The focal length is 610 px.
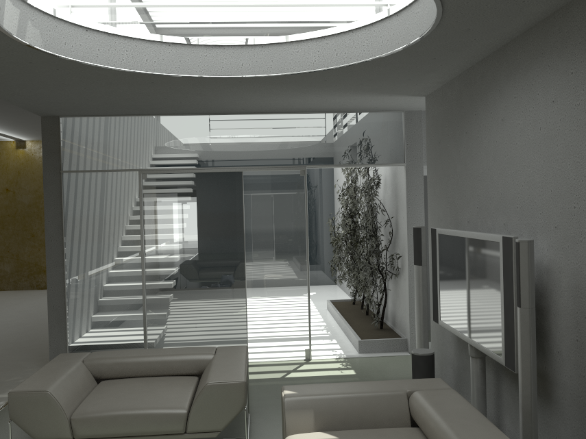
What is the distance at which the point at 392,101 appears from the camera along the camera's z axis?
609 cm

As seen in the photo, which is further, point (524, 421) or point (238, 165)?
point (238, 165)

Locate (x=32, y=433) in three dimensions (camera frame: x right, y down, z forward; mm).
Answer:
(-1616, 1327, 3794)

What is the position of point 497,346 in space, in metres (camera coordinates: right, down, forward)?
(1.24, 0.77, 3.68)

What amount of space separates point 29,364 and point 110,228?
1.83 metres

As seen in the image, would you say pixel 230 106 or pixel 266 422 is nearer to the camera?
pixel 266 422

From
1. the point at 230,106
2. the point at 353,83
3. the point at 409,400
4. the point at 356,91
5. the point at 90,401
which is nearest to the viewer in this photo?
the point at 409,400

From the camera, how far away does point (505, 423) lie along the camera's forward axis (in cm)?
416

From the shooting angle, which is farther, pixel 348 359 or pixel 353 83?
pixel 348 359

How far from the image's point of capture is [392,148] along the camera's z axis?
6.69 metres

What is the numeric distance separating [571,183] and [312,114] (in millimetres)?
3786

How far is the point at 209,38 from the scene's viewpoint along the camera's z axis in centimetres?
464

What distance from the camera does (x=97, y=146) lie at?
6490 mm

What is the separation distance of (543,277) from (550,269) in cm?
11

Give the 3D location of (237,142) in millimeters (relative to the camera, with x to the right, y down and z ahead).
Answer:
(-600, -838, 6580)

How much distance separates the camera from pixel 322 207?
504 inches

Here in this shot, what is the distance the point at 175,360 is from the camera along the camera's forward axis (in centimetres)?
458

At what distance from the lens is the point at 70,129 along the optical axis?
6472 mm

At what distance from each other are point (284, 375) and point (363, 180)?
409 cm

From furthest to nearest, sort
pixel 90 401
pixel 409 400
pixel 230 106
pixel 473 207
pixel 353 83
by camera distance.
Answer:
pixel 230 106
pixel 353 83
pixel 473 207
pixel 90 401
pixel 409 400

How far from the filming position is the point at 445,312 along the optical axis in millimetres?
4679

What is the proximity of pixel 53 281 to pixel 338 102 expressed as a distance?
354 cm

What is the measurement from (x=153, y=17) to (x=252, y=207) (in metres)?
2.79
